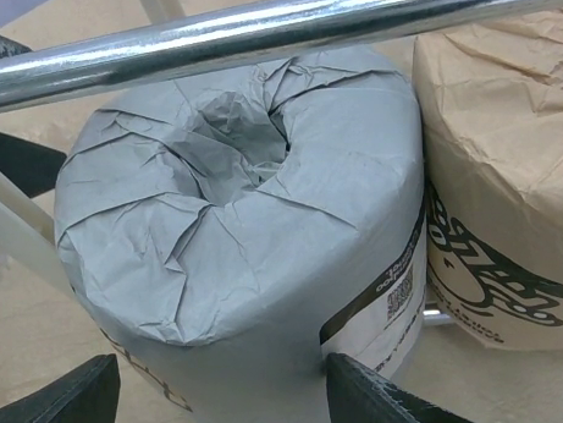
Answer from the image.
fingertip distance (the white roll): 4 cm.
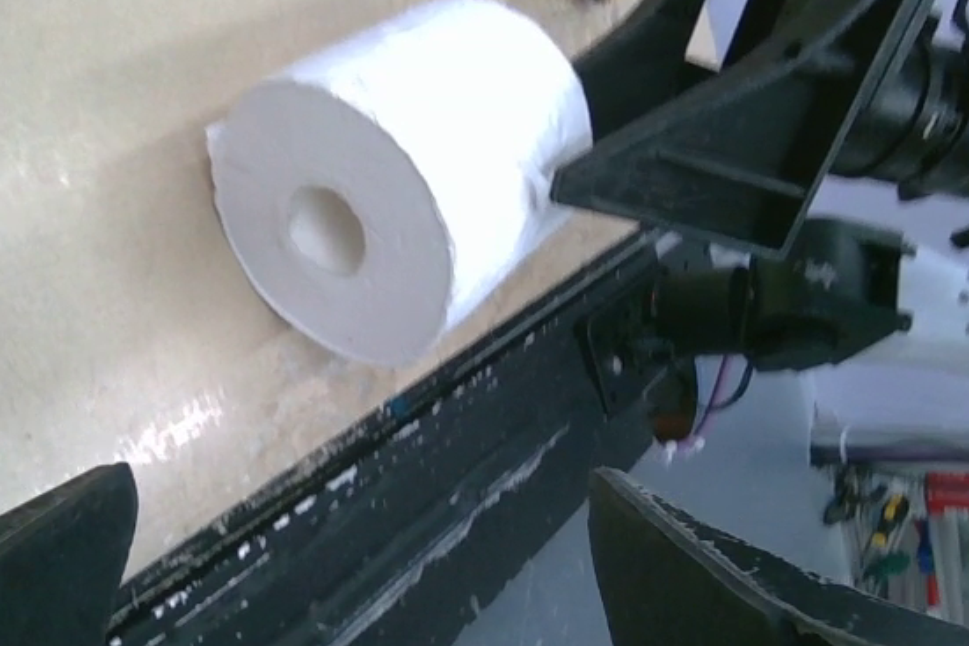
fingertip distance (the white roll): 12 cm.
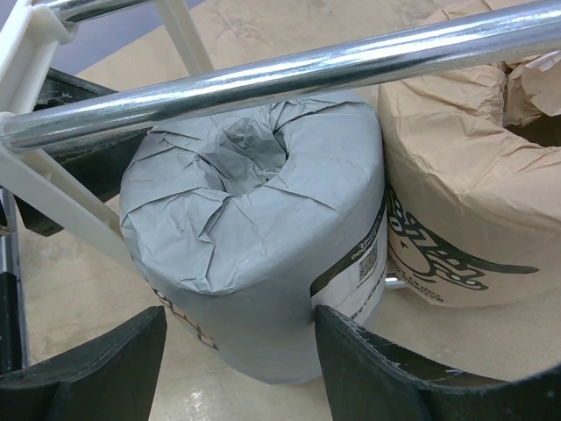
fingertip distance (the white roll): 4 cm.
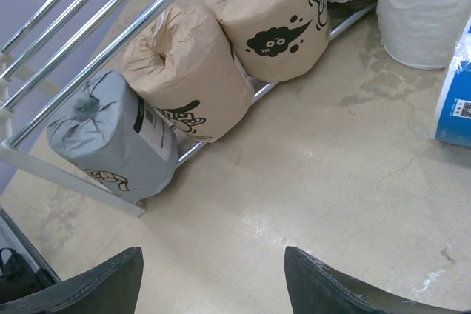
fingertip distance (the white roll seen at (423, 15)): 27 cm.
